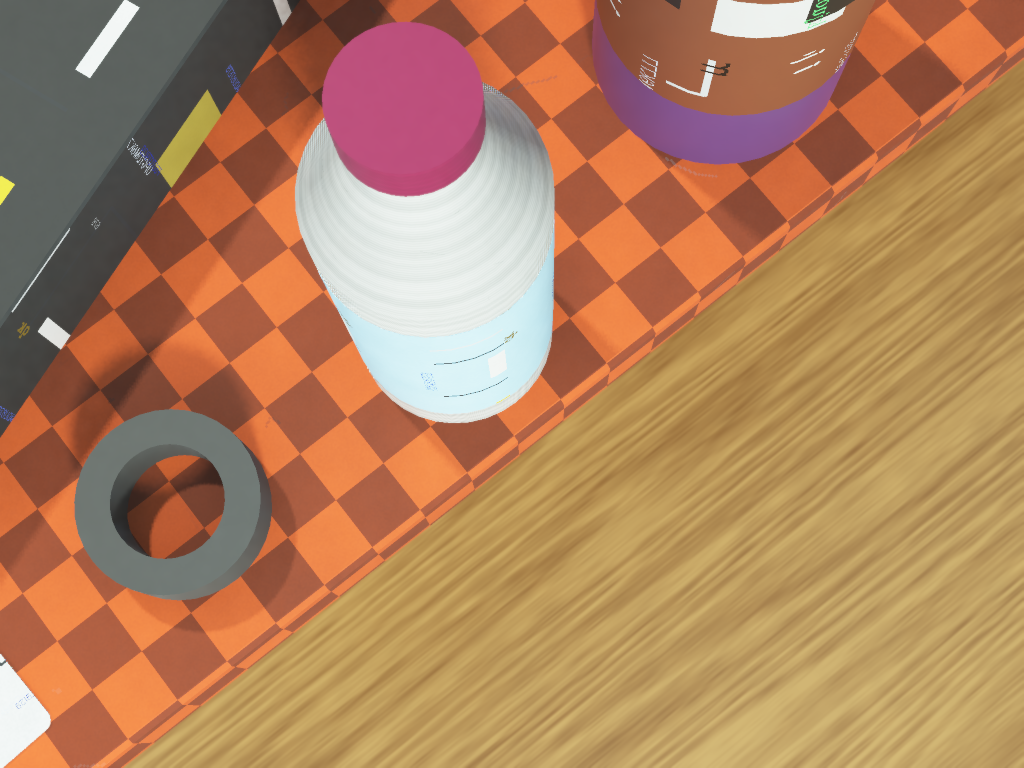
Q1. Looking at this photo, what's the depth of the bottle at (431,223)? Use a full sentence.
A1. The picture puts the bottle at (431,223) at a depth of 0.321 metres.

Q2. Pixel (286,209) from pixel (237,272), distance? Use a full sentence.
A2. The segment joining pixel (286,209) and pixel (237,272) has a length of 0.024 metres.

Q3. Need the farther of pixel (274,660) and pixel (237,272) from the camera. Use a full sentence.
A3. Of the pair pixel (274,660) and pixel (237,272), the one farther out is pixel (274,660).

Q4. Estimate the distance from the camera to pixel (602,411). Tell me briefly.
A4. The depth of pixel (602,411) is 1.207 metres.

Q5. camera to pixel (174,229) longer than camera to pixel (481,250)? Return a boolean.
A5. True

Q6. From where the camera sits, does pixel (286,209) lie nearer than pixel (438,580)? Return a boolean.
A6. True

Q7. How far is pixel (438,580) located from the bottle at (431,223)? Use a full sentence.
A7. Taking depth into account, pixel (438,580) and the bottle at (431,223) are 0.881 metres apart.

